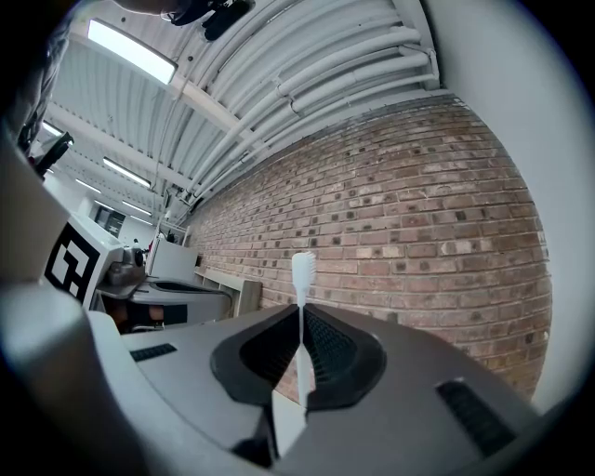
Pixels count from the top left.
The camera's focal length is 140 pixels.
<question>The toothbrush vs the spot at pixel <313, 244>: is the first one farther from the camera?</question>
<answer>No</answer>
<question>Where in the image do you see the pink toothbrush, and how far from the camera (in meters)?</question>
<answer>Not in the image</answer>
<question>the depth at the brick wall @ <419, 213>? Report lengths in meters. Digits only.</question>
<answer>0.440</answer>
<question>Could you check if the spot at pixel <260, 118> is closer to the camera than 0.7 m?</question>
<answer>No</answer>
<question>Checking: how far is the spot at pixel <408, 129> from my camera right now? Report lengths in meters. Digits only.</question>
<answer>0.547</answer>
